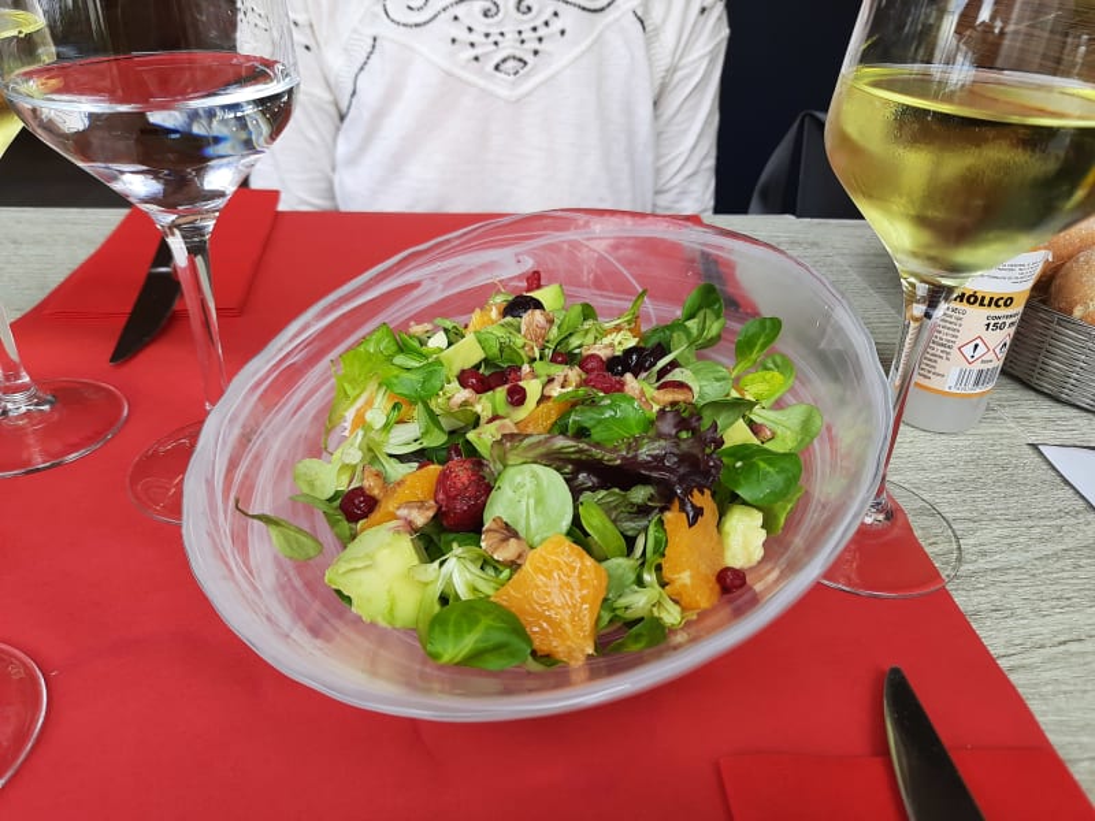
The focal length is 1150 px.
I want to know how far the plastic sanitizer bottle at (971, 346) is from the camera. In cm, please. A rough figure will do. Write numbers in words. -> Fifty-four centimetres.
I want to know how far the mandarin orange segment at (557, 598) is from the camera. In cm, please. A rough figure will do. Write numbers in words. -> Thirty-nine centimetres.
I want to know how far the spot at (312, 494) is from the camera. In cm, please. A rough figure will do. Write numbers in words. -> Forty-six centimetres.
I want to know how far the spot at (679, 485) is from the camera. In cm, please. A rough figure will do. Write numbers in words. -> Forty-two centimetres.
I want to know how far the spot at (232, 38) is from the camera. In cm, please. A rough figure will do. Write numbers in words. -> Forty-seven centimetres.
I want to know how far the spot at (924, 244) is from the camera. In cm, please. A rough figure will do. Write numbers in words. -> Forty-four centimetres.
